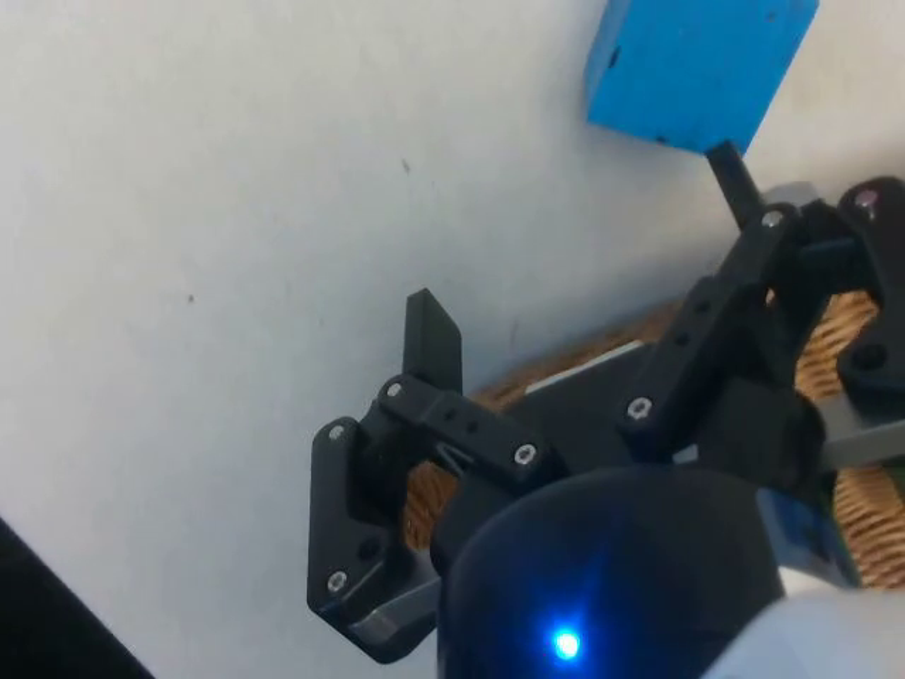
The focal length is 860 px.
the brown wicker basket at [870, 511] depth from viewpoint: 15.0 inches
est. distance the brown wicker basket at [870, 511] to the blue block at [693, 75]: 9.1 inches
